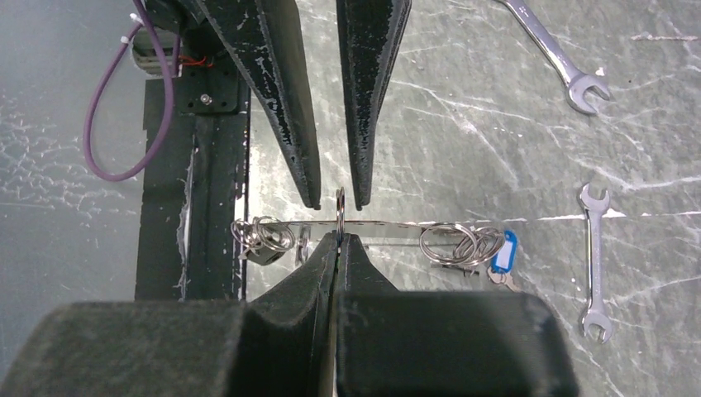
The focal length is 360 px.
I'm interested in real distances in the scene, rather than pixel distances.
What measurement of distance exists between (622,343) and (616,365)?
24 mm

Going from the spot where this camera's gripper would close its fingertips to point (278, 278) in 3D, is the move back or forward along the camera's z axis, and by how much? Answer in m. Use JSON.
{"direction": "forward", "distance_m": 0.246}

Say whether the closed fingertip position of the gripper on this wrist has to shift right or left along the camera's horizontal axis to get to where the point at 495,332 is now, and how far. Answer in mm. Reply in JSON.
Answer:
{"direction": "right", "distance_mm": 18}

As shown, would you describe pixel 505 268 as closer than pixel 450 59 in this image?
Yes

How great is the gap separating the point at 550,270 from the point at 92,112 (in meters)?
0.56

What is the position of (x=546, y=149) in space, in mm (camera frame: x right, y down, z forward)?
(224, -56, 422)

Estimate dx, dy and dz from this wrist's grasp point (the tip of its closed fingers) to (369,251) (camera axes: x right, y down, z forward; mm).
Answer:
(20, 42, 251)

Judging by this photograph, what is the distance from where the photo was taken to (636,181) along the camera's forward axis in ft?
1.36

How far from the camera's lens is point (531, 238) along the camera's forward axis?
0.40 meters

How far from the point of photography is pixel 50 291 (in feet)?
1.28

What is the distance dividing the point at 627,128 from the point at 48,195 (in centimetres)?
68.8

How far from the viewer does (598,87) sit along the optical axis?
16.97 inches

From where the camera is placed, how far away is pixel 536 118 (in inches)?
16.92

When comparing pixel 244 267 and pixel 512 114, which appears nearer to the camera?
pixel 244 267

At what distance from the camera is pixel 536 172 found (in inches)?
16.41

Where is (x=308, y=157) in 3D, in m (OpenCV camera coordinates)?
(-0.015, -0.012, 0.110)

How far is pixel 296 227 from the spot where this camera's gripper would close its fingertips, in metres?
0.27

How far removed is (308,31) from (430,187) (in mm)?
250

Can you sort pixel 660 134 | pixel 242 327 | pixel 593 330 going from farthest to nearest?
1. pixel 660 134
2. pixel 593 330
3. pixel 242 327

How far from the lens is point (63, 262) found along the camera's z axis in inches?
15.65

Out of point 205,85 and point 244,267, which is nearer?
point 244,267

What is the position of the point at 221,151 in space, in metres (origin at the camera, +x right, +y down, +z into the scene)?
(-0.160, -0.053, 0.422)

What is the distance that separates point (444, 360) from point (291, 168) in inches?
3.52

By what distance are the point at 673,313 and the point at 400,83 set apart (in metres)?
0.40

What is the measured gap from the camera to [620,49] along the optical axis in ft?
1.47

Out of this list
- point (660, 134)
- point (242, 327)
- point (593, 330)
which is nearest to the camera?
point (242, 327)

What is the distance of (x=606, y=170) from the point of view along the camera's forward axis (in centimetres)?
41.7
